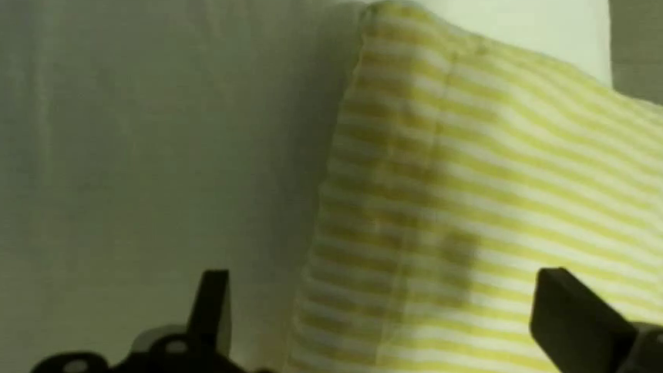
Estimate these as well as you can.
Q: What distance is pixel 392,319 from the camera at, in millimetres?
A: about 176 millimetres
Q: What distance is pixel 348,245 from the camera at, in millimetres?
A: about 177 millimetres
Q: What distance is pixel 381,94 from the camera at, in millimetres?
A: about 174 millimetres
